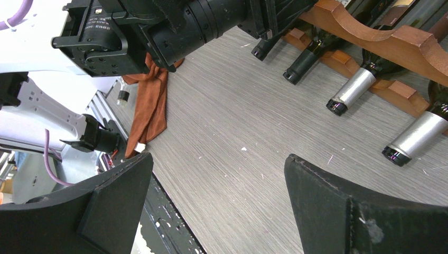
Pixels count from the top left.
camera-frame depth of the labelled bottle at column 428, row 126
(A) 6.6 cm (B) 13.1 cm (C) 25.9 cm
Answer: (C) 25.9 cm
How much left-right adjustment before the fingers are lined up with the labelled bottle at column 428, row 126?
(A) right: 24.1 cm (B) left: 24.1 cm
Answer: (A) right: 24.1 cm
